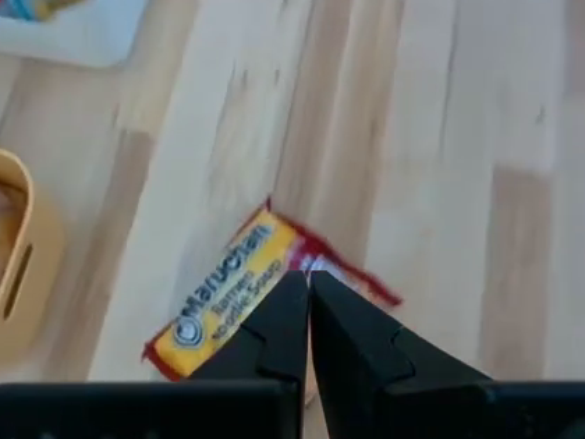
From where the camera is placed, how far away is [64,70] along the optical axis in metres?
0.363

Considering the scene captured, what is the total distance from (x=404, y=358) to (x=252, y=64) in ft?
1.132

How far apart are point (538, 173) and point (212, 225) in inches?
10.03

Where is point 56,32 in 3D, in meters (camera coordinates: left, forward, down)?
(0.169, 0.309, -0.134)

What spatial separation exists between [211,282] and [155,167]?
11.0 cm

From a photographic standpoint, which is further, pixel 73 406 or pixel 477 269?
pixel 477 269

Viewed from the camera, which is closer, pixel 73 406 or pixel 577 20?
pixel 73 406

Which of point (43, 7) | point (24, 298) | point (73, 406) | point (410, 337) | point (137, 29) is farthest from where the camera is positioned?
point (137, 29)

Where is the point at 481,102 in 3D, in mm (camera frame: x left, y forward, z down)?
(-152, 373, -95)

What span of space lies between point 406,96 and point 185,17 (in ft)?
0.654

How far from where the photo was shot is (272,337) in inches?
2.80

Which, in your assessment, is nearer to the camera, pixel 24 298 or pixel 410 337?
pixel 410 337

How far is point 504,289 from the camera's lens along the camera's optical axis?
0.335 metres

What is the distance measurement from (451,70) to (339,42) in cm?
9.6

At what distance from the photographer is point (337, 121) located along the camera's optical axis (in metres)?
0.363

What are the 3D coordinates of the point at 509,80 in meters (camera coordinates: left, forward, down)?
(-0.178, 0.380, -0.115)

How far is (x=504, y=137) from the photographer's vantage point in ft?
1.202

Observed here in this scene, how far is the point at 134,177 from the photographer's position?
1.123 feet

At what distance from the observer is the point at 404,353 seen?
0.220ft

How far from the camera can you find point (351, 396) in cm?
7.2

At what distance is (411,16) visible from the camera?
392 mm

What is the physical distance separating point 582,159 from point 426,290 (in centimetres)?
16.7

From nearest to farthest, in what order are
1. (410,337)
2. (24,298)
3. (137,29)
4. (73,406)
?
1. (73,406)
2. (410,337)
3. (24,298)
4. (137,29)
